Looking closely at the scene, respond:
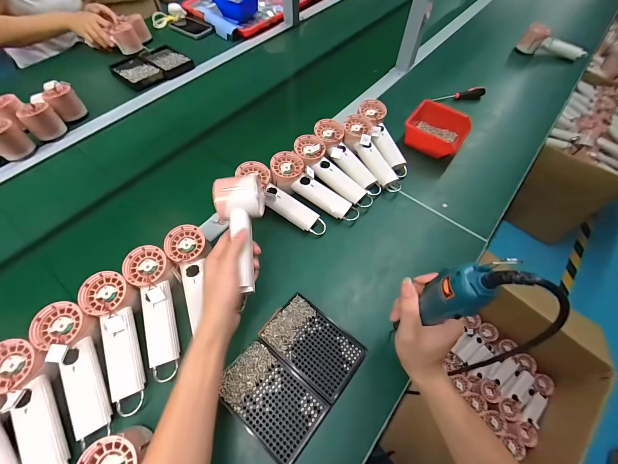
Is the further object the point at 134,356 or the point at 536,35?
the point at 536,35

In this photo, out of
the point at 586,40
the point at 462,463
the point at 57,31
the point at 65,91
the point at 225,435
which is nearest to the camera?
the point at 462,463

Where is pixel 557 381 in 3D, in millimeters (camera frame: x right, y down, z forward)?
(852, 512, 978)

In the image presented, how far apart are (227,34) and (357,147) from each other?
655 millimetres

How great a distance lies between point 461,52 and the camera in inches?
63.27

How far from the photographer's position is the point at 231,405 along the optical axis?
37.5 centimetres

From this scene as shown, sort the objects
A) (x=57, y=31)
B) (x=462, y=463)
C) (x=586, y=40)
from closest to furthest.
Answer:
(x=462, y=463)
(x=57, y=31)
(x=586, y=40)

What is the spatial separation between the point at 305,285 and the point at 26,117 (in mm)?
723

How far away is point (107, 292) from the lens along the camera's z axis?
41.8cm

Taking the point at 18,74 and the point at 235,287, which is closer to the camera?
the point at 235,287

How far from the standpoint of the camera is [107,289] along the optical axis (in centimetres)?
42.0

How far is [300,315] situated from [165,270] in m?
0.22

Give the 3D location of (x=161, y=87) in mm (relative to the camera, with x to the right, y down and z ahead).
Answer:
(-401, -393, 774)

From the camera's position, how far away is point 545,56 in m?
0.87

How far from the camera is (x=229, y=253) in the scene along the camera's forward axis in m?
0.37

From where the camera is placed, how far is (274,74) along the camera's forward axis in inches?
43.94

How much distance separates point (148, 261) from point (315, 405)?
32.4 centimetres

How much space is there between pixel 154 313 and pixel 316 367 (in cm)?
25.0

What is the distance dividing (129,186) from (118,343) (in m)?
0.37

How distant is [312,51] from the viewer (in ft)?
3.47

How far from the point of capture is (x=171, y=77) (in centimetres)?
79.5

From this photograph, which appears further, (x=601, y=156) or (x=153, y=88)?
(x=601, y=156)

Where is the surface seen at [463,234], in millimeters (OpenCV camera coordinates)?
(293, 5, 541)
